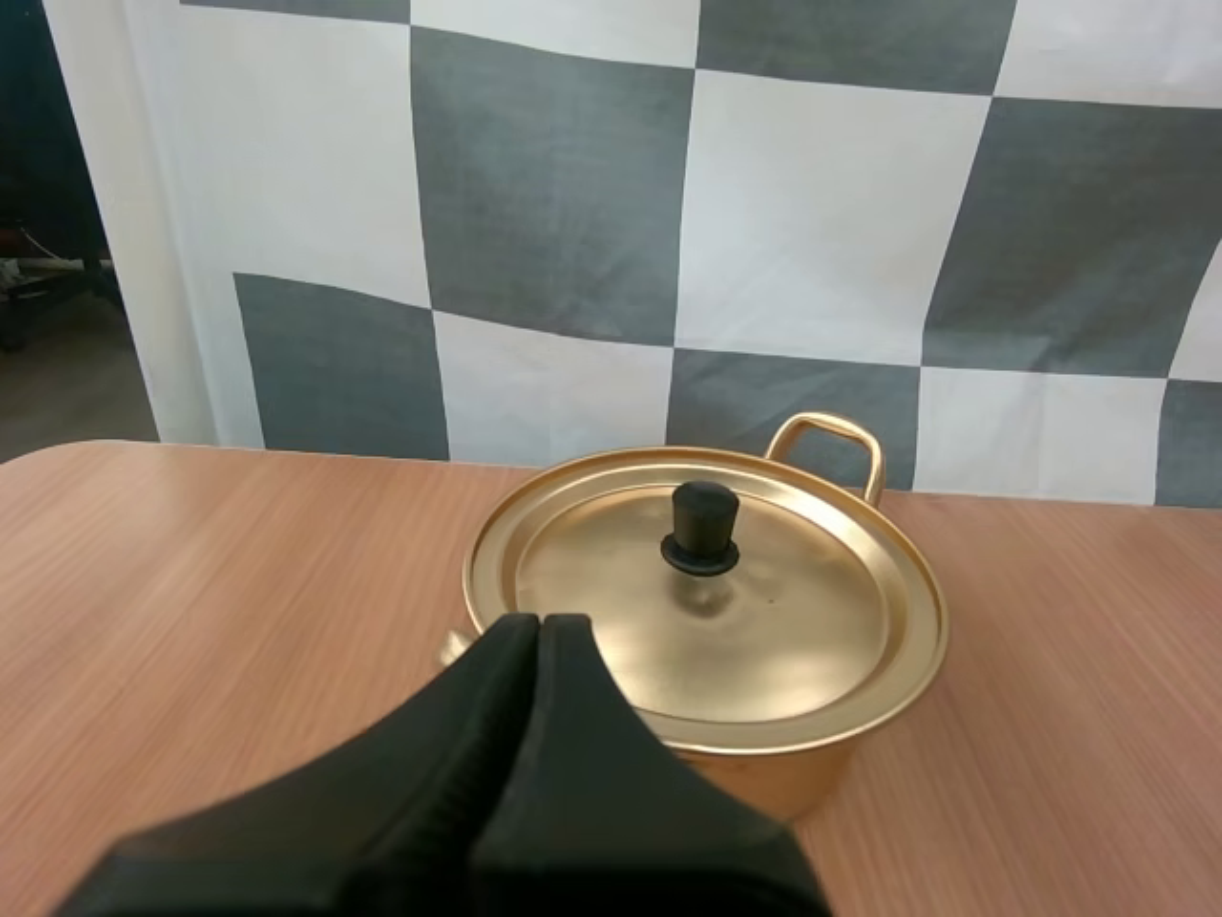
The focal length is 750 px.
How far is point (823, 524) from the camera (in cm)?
31.1
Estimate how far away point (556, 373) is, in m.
0.466
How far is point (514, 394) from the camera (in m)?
0.484
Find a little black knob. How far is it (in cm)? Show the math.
Pixel: (699, 528)
Endpoints: (698, 576), (702, 482)
Size in the image = sqrt((702 - 698)^2 + (576 - 482)^2) = 94 px
Real size: about 3.3 cm
Distance = focal length * real size / size in the image = 750 * 3.3 / 94 = 26.3 cm
